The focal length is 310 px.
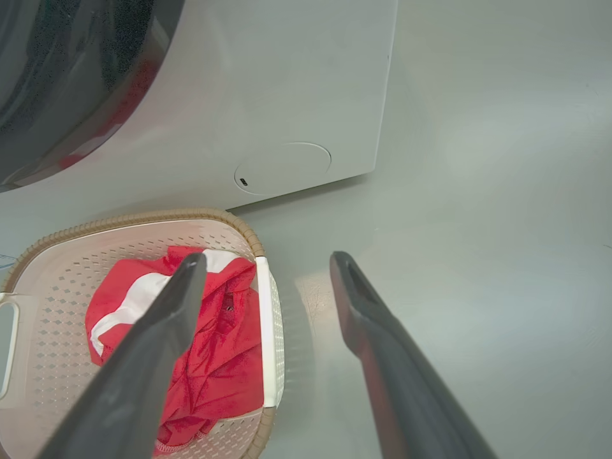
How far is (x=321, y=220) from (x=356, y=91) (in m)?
0.176

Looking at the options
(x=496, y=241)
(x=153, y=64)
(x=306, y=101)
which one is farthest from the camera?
(x=496, y=241)

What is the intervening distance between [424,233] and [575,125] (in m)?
0.219

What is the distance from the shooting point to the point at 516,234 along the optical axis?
0.363 m

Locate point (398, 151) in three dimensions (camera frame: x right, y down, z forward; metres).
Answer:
(0.119, -0.101, 0.430)

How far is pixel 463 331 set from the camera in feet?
1.099

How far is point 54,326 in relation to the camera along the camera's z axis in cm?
30.4

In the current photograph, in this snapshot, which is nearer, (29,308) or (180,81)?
(180,81)

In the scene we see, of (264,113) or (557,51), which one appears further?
(557,51)

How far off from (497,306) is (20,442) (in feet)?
1.565

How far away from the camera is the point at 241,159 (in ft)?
1.058

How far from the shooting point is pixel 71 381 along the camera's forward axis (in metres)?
0.305

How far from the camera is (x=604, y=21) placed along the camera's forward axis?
1.444 feet

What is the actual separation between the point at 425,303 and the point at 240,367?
211 millimetres

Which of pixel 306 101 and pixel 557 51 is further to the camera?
pixel 557 51

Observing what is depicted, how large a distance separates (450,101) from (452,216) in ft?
0.543

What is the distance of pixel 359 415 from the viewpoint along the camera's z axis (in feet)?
1.052

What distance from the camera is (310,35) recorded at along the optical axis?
22.2 centimetres

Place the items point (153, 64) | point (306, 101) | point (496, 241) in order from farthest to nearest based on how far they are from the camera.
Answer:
point (496, 241) > point (306, 101) > point (153, 64)

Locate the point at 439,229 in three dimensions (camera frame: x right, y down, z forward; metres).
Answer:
(0.155, 0.001, 0.382)

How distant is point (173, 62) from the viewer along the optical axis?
0.212 metres

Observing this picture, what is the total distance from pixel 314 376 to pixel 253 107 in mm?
282

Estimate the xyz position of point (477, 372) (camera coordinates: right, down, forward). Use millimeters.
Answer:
(171, 144, 317)
